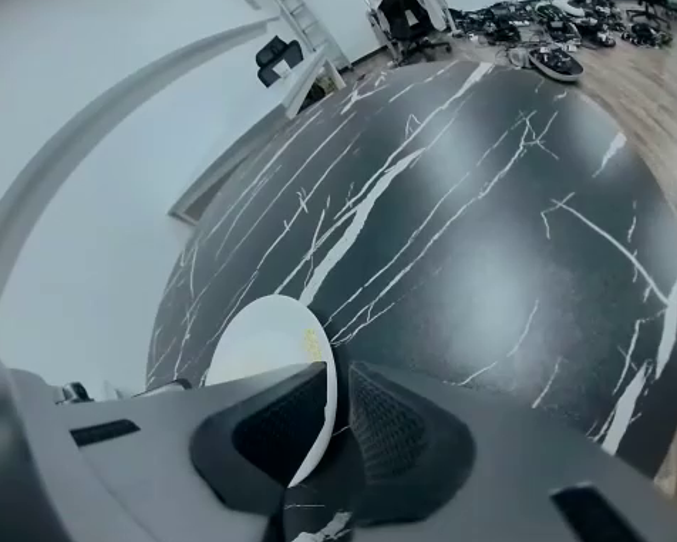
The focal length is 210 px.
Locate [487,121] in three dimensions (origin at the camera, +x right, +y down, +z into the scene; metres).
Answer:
(0.135, -0.132, 0.145)

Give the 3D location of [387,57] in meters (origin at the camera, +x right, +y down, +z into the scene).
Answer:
(0.701, -2.970, 2.162)

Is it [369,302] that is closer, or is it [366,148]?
[369,302]

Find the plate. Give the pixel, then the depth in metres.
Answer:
(259, 340), 0.162 metres

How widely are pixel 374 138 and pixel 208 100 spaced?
187.2 cm

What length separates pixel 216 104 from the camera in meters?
1.300

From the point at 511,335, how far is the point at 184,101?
195.6 centimetres

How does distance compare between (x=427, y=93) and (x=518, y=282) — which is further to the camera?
(x=427, y=93)

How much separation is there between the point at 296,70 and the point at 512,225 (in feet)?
3.967

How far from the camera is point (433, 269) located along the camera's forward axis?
0.129 metres

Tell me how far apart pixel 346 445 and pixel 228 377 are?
111 mm

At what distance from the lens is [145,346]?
841mm

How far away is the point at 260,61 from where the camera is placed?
134.0 centimetres

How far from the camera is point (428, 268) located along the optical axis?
13.1 centimetres

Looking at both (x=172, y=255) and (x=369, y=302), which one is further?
(x=172, y=255)

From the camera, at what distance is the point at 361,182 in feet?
0.662

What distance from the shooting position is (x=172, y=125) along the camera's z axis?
1012 mm

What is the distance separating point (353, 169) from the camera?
0.219 meters
